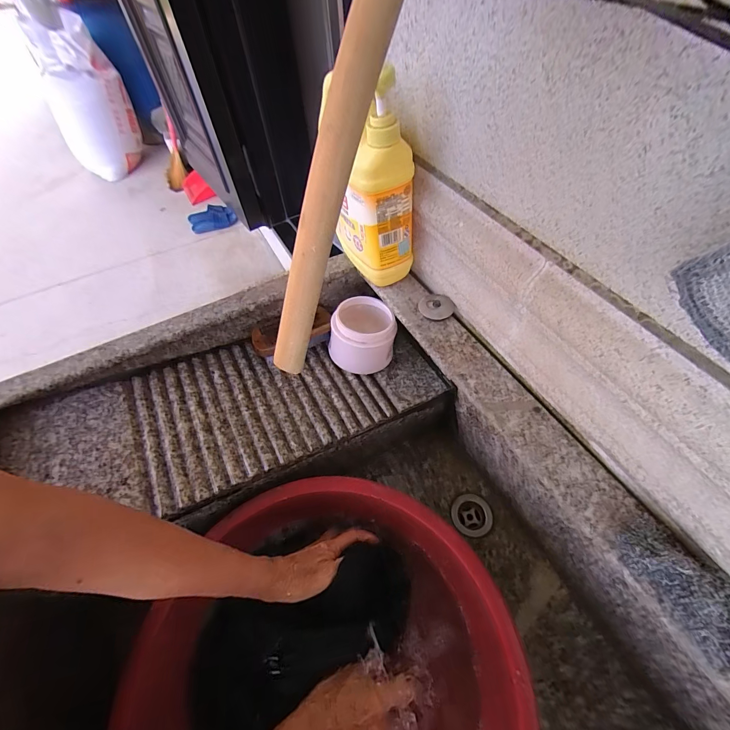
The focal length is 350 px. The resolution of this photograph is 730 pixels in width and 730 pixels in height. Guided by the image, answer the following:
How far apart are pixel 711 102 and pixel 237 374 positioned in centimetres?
51.7

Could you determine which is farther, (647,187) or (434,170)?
(434,170)

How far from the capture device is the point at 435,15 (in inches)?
12.27

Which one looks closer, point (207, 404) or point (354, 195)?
point (354, 195)

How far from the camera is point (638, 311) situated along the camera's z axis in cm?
25.8

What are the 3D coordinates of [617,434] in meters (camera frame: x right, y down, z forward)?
(0.228, 0.063, 0.315)

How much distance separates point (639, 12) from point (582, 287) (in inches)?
6.48

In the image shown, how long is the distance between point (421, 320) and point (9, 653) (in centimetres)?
53.7

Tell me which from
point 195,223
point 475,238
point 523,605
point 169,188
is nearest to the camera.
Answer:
point 475,238

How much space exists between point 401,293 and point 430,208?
0.128 meters

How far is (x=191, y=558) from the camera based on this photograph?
31.9 centimetres

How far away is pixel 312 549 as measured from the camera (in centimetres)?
39.8

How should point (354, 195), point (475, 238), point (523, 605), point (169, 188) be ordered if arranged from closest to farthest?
point (475, 238) → point (354, 195) → point (523, 605) → point (169, 188)

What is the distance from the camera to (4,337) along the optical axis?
1641 millimetres

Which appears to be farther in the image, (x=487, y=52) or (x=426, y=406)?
(x=426, y=406)

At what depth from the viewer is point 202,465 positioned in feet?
1.383

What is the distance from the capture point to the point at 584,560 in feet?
1.370

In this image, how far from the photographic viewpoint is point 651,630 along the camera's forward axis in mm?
367

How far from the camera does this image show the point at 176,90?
1.285 meters

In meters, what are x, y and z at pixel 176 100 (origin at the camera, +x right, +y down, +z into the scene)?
(-0.734, -1.029, 1.356)

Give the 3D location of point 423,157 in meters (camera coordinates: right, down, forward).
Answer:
(0.068, -0.241, 0.404)

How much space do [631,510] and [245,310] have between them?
0.500 m

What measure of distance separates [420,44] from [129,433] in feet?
1.761
